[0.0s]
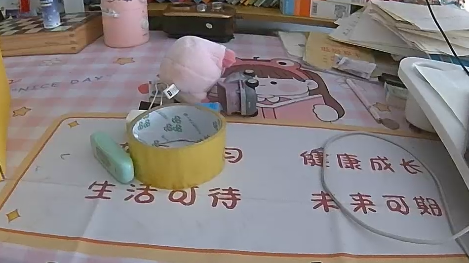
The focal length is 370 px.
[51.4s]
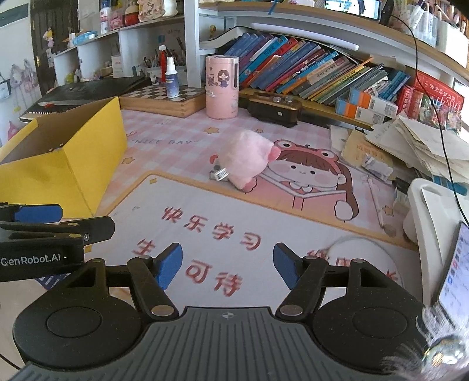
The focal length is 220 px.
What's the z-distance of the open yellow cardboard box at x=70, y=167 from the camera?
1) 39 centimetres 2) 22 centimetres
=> 2
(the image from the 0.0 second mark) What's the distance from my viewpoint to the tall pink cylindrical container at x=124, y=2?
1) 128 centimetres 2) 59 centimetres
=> 2
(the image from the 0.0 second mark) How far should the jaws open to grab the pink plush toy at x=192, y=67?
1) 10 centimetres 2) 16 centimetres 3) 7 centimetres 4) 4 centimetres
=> 3
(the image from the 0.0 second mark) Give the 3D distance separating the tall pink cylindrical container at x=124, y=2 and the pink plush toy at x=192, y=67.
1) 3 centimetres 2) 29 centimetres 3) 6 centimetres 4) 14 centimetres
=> 2
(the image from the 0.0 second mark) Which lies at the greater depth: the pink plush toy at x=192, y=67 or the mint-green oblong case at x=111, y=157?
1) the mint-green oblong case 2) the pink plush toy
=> 2
